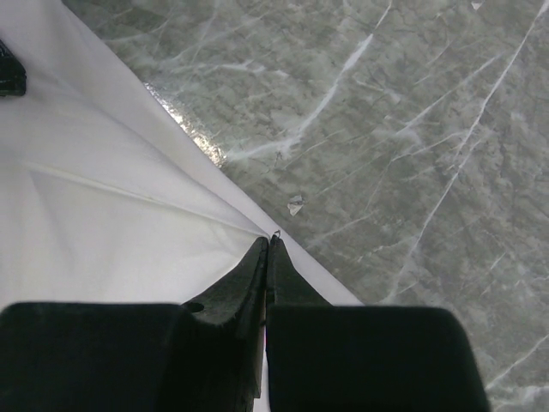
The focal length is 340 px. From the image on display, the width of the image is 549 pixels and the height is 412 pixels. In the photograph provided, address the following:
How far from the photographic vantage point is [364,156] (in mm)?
229

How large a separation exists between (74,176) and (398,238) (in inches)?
8.16

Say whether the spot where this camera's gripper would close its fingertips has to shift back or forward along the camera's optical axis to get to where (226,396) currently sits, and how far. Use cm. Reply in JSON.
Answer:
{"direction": "back", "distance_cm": 8.9}

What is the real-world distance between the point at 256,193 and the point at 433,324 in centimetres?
18.9

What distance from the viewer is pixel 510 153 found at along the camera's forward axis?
0.810ft

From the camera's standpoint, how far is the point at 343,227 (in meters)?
0.228

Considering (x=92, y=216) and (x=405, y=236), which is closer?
(x=92, y=216)

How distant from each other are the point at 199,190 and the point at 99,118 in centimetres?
7.2

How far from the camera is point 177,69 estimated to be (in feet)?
0.681

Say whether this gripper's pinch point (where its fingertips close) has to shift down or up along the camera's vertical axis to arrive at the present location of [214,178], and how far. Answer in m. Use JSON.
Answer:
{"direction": "up", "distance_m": 0.034}

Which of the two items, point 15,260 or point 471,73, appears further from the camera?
point 471,73

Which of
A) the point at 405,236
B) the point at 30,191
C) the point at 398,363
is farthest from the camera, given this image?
the point at 405,236

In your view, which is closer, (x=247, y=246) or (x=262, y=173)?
(x=247, y=246)

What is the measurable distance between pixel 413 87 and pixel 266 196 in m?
0.127

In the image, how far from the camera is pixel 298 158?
22.1 centimetres

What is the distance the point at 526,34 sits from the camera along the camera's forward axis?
0.245 meters

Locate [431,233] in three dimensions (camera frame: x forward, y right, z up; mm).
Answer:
(239, 107, -21)

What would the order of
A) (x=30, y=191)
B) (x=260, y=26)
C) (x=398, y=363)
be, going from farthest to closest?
(x=260, y=26) → (x=30, y=191) → (x=398, y=363)

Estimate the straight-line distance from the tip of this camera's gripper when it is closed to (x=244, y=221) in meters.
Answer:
0.052

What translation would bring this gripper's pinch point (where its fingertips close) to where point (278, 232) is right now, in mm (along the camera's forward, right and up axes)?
(66, 4, 1)

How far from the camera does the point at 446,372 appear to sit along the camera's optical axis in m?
0.030

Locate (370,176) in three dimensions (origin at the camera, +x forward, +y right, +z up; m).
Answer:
(0.230, 0.061, 0.019)

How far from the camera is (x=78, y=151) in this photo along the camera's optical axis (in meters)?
0.190

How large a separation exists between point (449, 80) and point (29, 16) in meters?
0.269

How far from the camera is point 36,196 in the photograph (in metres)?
0.186

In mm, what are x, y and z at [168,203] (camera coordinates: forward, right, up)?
(194, -65, 0)
